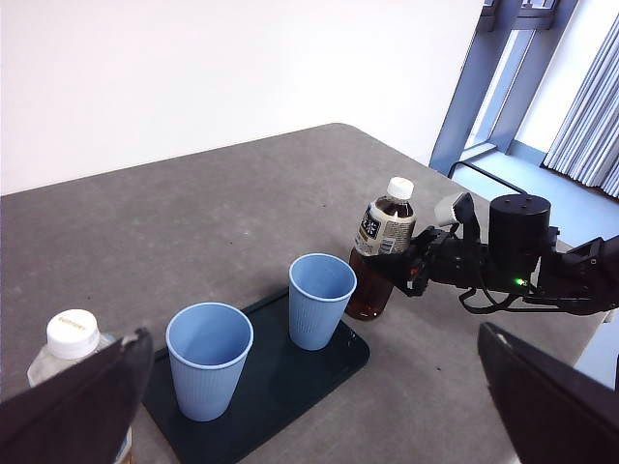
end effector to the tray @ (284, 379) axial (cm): 33
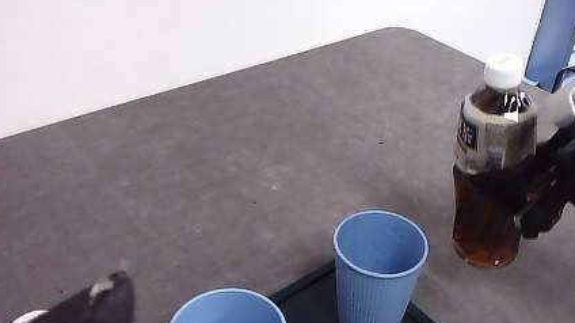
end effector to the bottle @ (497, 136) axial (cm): 39
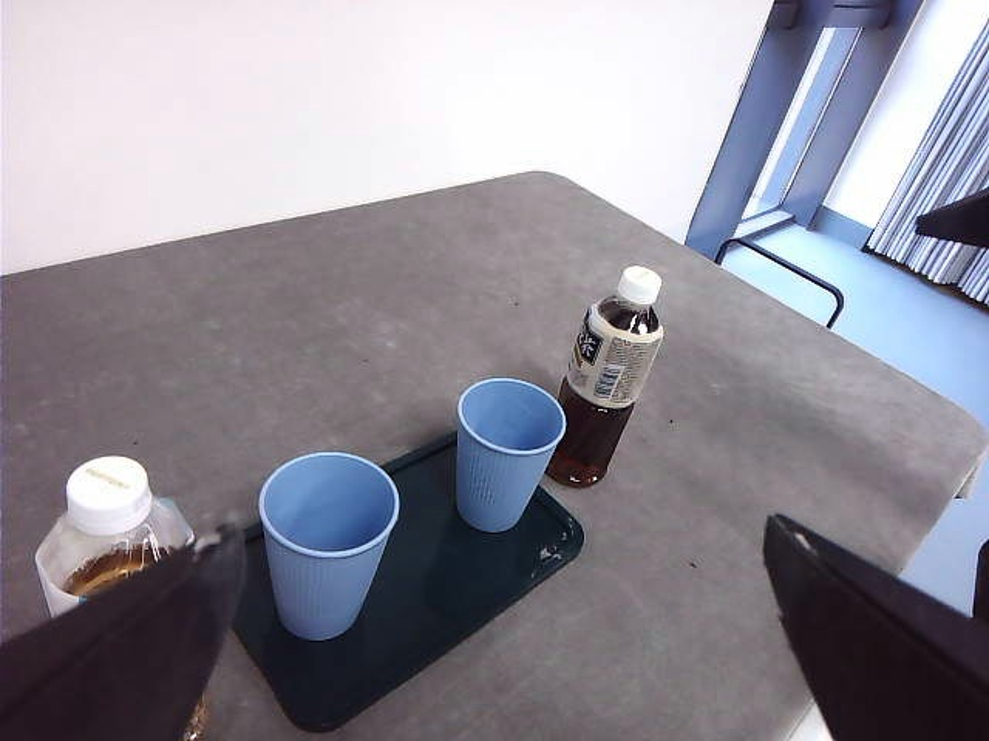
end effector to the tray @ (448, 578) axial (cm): 34
